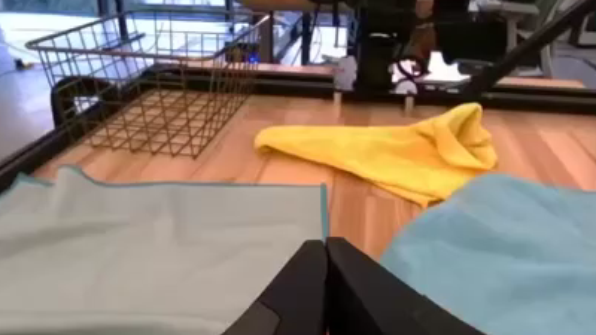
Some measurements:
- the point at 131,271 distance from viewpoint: 13.8 inches
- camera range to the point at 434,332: 2.5 inches
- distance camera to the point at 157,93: 28.2 inches
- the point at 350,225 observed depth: 16.5 inches
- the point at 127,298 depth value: 12.9 inches
